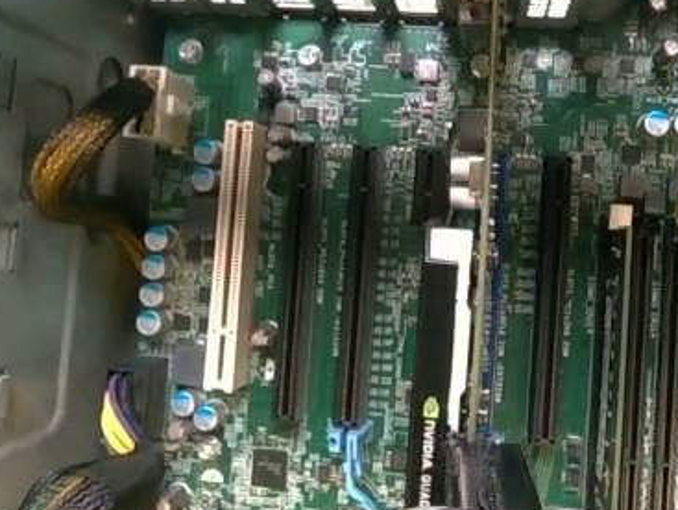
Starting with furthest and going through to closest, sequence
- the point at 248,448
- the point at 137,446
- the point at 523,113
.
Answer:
the point at 248,448, the point at 523,113, the point at 137,446

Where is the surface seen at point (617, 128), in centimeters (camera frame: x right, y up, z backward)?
(9.0, 4.1, -22.4)

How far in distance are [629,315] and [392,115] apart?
0.328 feet

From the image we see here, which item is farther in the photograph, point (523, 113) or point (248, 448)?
point (248, 448)

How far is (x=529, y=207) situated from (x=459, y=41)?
0.060 meters

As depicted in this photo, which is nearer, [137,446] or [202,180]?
[137,446]

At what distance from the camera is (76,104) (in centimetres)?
22.4

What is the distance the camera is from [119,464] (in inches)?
7.66

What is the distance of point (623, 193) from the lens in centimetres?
22.0

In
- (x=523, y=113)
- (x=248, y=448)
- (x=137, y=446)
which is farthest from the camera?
(x=248, y=448)

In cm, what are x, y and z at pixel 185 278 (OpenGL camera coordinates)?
(-5.1, -0.7, -25.3)

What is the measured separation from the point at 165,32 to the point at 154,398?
0.124 metres

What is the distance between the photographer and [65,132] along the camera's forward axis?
0.617 feet

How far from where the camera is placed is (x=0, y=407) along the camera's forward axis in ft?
0.673

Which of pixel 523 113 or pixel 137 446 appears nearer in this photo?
pixel 137 446

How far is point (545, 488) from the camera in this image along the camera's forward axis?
0.762ft

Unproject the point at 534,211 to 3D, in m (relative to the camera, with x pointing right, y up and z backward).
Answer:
(0.064, 0.014, -0.230)

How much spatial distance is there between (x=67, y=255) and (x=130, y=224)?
1.01 inches

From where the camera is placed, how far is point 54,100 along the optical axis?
21.4cm

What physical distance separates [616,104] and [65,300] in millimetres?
181

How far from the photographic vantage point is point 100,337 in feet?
0.815

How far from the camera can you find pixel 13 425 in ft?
0.696

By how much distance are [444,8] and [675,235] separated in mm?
101
